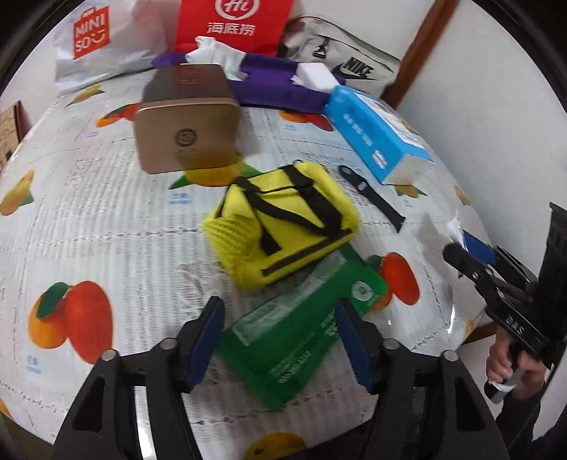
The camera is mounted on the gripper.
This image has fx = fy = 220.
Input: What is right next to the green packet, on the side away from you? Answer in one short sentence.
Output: The yellow pouch with black straps is next to the green packet.
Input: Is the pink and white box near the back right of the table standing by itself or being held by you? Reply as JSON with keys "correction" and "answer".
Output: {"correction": "The box is blue and white, not pink and white.", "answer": "It is standing by itself on the table."}
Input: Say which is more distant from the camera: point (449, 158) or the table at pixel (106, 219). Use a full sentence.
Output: Of point (449, 158) and the table at pixel (106, 219), the one farther from the camera is point (449, 158).
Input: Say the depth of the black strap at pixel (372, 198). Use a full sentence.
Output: The camera depth at the black strap at pixel (372, 198) is 21.0 centimetres.
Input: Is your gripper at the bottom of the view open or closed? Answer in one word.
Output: Open
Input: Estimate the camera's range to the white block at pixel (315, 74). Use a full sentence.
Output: The estimated depth of the white block at pixel (315, 74) from the camera is 28.0 centimetres.
